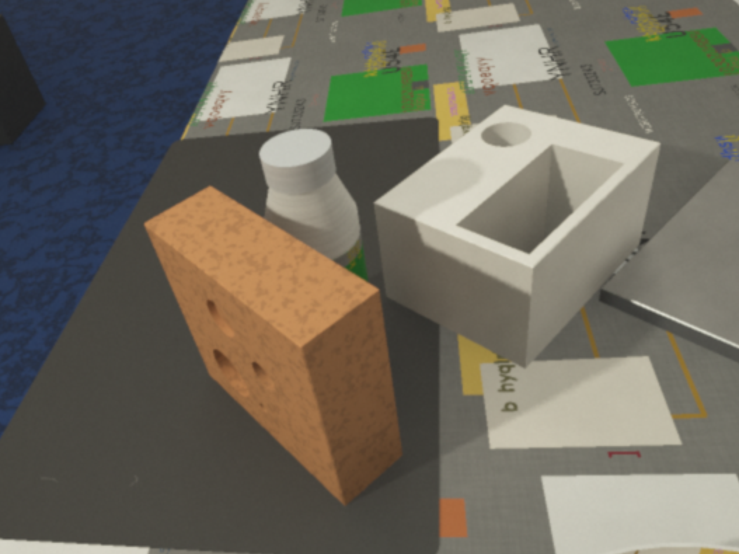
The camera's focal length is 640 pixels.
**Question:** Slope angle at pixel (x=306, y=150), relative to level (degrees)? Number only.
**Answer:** 0

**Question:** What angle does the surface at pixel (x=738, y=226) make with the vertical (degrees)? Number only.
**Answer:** 90

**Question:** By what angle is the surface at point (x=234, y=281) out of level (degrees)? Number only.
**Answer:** 0

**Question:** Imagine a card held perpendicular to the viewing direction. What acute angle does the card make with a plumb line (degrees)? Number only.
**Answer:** 41

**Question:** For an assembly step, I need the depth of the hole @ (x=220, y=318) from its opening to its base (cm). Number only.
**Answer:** 0.3

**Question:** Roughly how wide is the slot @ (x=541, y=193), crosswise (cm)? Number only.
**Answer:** 3.8

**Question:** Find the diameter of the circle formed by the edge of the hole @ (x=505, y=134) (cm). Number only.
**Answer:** 2.6

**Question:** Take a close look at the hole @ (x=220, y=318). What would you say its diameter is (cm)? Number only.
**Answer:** 1.8

